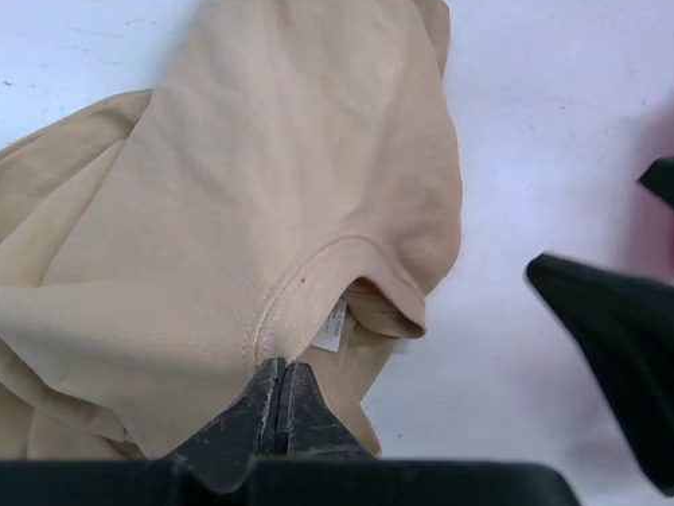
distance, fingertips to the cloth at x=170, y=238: 99mm
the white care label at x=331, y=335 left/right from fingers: Right: 18mm
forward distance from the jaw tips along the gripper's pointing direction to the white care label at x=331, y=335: 98mm
